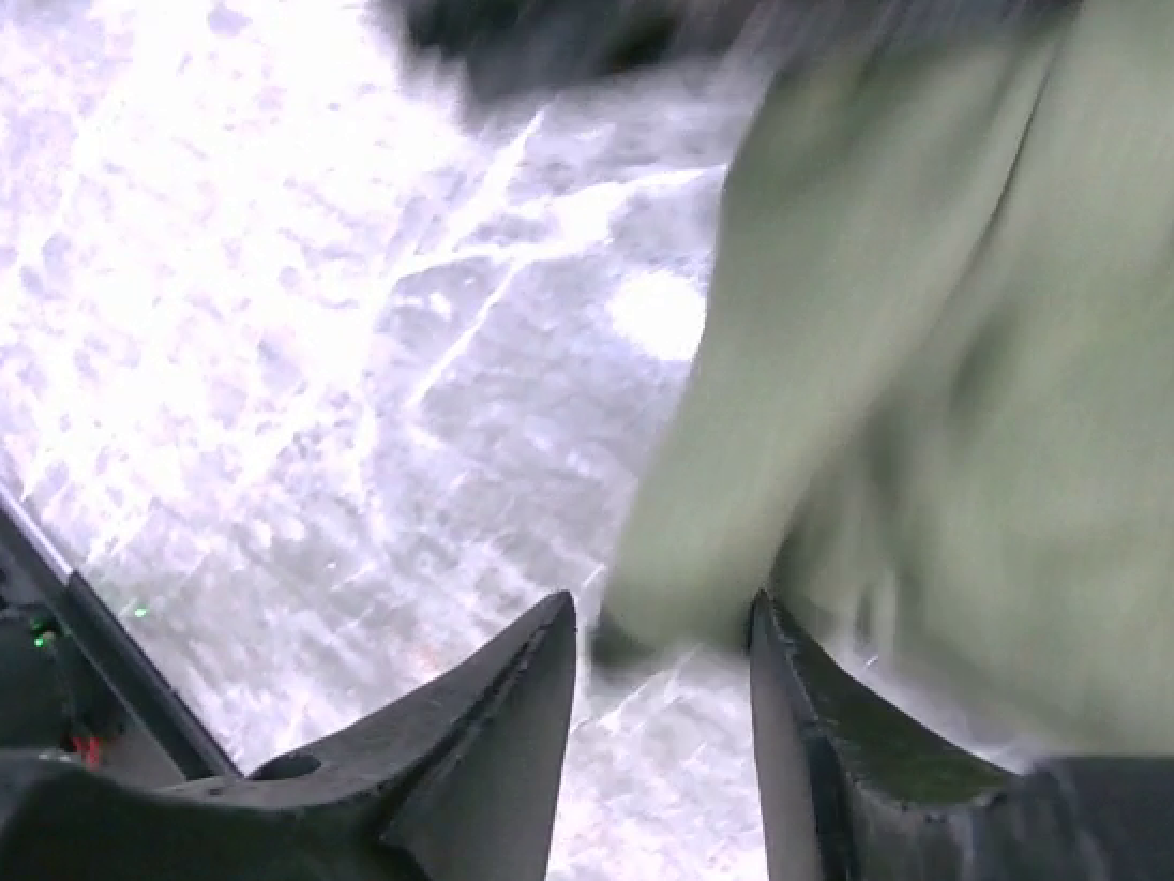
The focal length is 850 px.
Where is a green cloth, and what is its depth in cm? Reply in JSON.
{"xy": [1022, 397], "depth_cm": 15.7}
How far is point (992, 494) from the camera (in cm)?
16.2
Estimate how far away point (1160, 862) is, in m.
0.031
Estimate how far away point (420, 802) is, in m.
0.068
